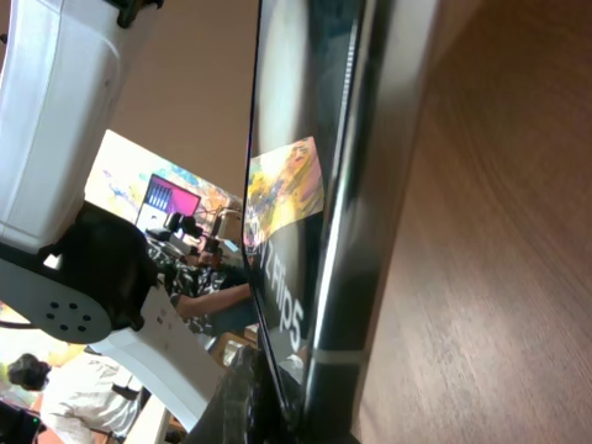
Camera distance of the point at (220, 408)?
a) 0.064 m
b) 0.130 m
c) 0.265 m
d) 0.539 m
a)

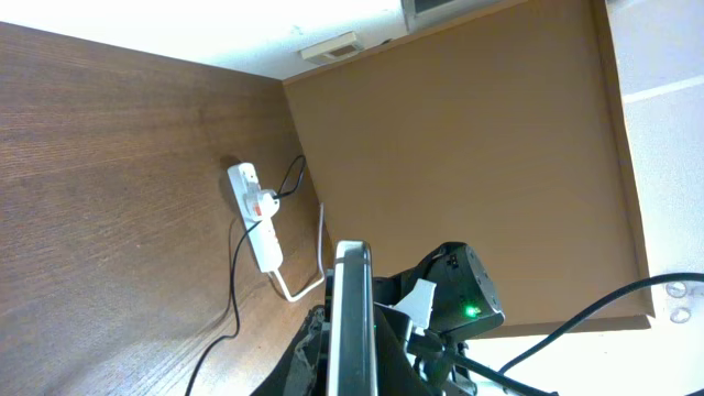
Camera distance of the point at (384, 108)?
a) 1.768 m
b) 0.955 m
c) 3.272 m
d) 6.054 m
b)

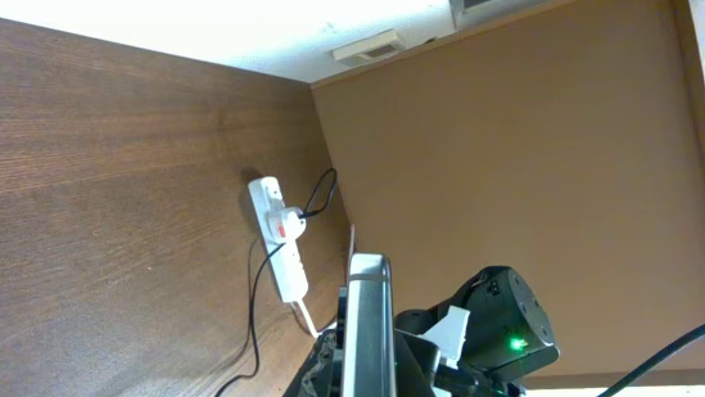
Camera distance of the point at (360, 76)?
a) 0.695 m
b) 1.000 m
b)

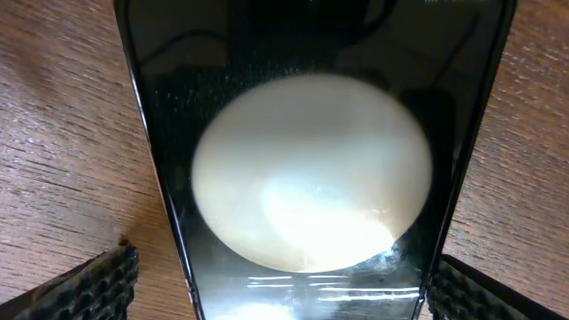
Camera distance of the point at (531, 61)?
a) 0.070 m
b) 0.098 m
a)

